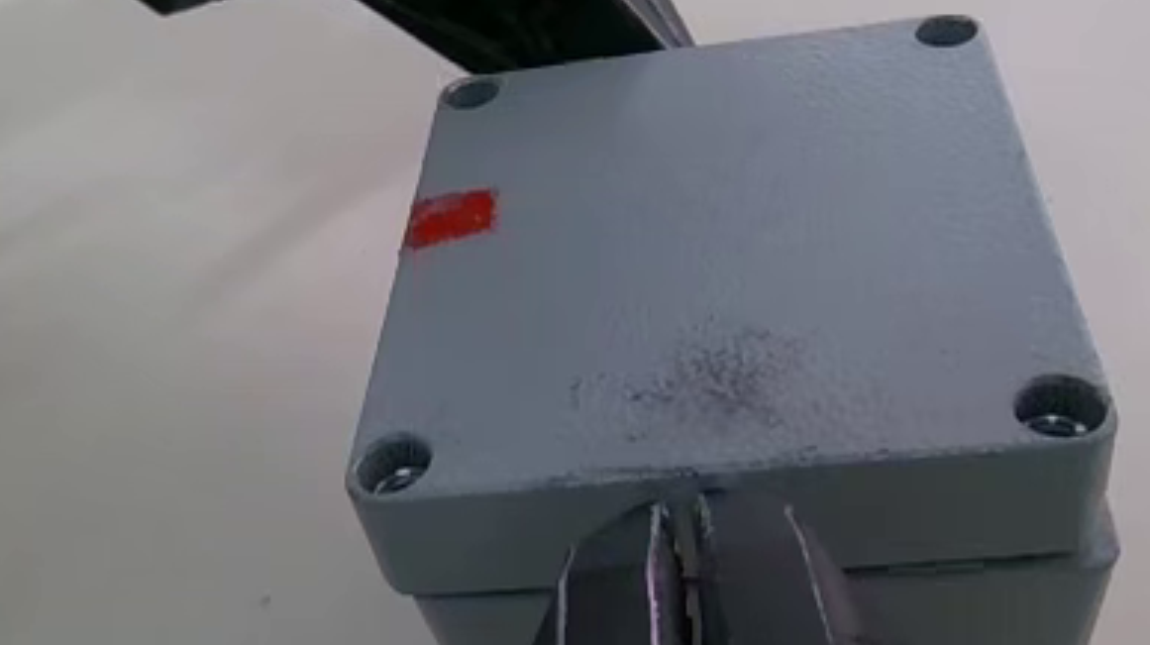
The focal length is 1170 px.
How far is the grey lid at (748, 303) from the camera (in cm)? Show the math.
Actual size ~ 6.5 cm
Opposite edges: (385, 322), (1071, 288)
Size in the image = sqrt((1071 - 385)**2 + (322 - 288)**2) = 687 px
Distance from the camera = focal length * actual size / size in the image = 1170 * 6.5 / 687 = 11.1 cm
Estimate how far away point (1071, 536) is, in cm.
10.3
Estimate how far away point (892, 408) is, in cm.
10.0
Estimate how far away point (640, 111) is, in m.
0.133
